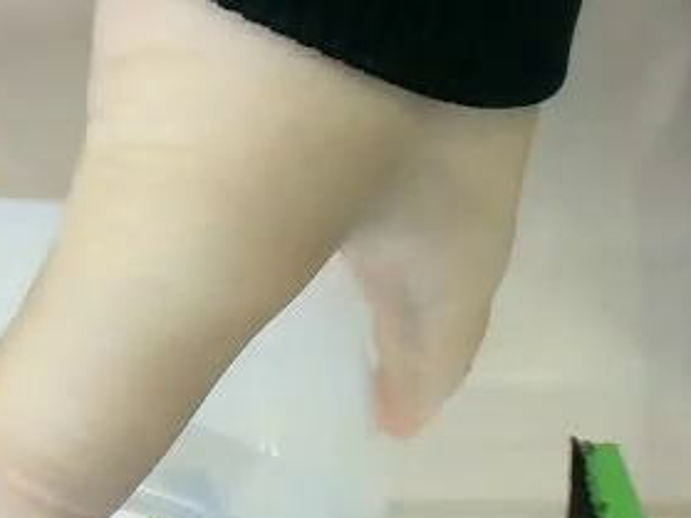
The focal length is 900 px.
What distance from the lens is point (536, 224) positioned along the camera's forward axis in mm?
369

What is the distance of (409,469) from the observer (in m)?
0.449

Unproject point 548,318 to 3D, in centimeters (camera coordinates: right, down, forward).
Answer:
(9.0, 2.6, 39.2)

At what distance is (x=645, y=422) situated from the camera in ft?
1.371

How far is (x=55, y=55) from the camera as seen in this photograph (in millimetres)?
353

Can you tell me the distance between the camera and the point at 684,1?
0.311 metres

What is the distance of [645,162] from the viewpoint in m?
0.347

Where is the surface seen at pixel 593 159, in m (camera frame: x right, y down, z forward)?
(0.099, -0.040, 0.350)

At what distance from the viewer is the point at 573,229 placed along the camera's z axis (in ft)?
1.207

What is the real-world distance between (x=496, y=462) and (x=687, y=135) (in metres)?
0.192

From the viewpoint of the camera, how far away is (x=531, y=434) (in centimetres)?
42.9

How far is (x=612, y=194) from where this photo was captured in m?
0.357

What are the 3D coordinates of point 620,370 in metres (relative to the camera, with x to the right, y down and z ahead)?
(0.127, 0.051, 0.402)
